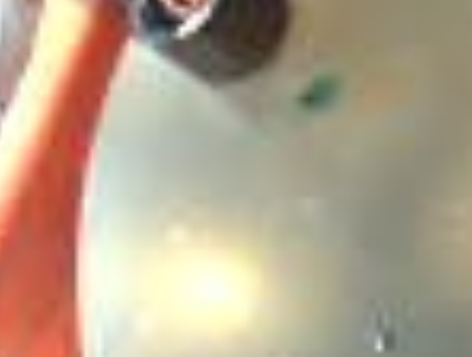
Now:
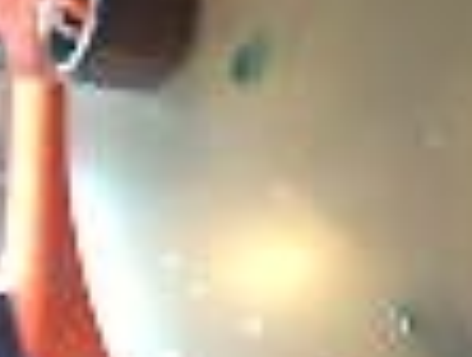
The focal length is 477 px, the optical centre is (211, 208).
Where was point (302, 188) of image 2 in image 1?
[328, 212]
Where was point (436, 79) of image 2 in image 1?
[469, 165]
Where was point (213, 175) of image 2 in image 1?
[248, 175]
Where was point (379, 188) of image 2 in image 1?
[394, 232]
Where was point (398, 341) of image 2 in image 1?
out of view
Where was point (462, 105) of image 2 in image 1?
out of view
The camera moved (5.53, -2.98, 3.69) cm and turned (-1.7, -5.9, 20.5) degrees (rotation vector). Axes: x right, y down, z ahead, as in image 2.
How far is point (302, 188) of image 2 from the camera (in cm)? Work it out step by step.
Same point in image 1: (328, 212)
Lens distortion: small
Without the rotation = (328, 212) rotated by (1.7, 5.9, -20.5) degrees = (372, 147)
Disparity in x = 372 − 302 = 70 px
Pixels from centre = 372 − 211 = 161 px
Depth = (focal length × move right − pixels from centre × move ahead) ÷ disparity = (477 × 5.53 − 161 × 3.69) ÷ 70 = (2637.81 − 594.09) ÷ 70 = 2043.72 ÷ 70 = 29.2 cm
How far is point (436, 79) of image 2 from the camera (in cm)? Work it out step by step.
Same point in image 1: (469, 165)
Lens distortion: too large to triangulate
Depth by eye ≈ 22.2 cm
